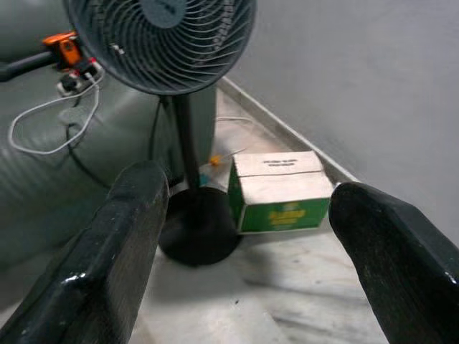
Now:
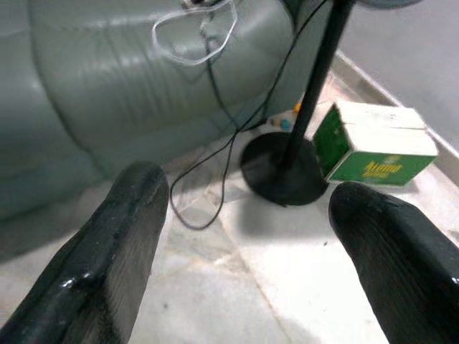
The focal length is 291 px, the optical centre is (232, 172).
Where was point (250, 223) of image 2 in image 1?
[161, 290]
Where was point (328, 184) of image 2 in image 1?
[241, 236]
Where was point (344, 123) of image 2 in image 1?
[240, 177]
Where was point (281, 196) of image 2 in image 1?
[194, 255]
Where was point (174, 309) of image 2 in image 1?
out of view
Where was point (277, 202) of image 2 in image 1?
[190, 263]
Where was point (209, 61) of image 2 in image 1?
[69, 147]
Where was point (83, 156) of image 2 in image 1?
out of view
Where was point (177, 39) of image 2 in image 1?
[35, 132]
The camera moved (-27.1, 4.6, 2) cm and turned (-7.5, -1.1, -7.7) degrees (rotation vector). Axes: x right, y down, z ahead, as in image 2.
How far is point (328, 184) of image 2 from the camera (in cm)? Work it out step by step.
Same point in image 1: (241, 236)
Lens distortion: small
Corrected for the turn = (241, 236) rotated by (7.5, 1.1, 7.7) degrees = (240, 198)
Shift in x = 240 - 328 = -88 px
Pixels from centre = 240 - 232 = 8 px
Depth = (focal length × move right - pixels from centre × move ahead) / shift = (291 × (-27.1) - 8 × 2) / (-88) = (-7886.1 - 16) / (-88) = -7902.1 / (-88) = 89.8 cm
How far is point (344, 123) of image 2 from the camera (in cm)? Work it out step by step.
Same point in image 1: (240, 177)
Lens distortion: small
Corrected for the turn = (240, 177) rotated by (7.5, 1.1, 7.7) degrees = (247, 140)
Shift in x = 247 - 344 = -97 px
Pixels from centre = 247 - 232 = 15 px
Depth = (focal length × move right - pixels from centre × move ahead) / shift = (291 × (-27.1) - 15 × 2) / (-97) = (-7886.1 - 30) / (-97) = -7916.1 / (-97) = 81.6 cm
